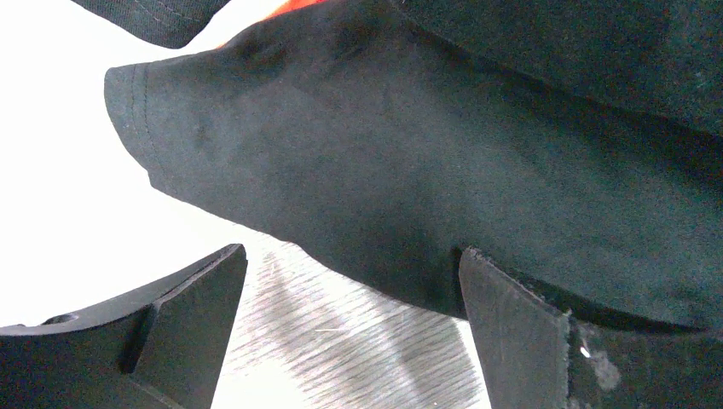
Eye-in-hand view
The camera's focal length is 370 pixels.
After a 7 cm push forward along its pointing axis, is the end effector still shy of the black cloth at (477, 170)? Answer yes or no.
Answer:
No.
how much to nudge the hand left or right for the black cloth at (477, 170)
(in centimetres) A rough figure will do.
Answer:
right by 5
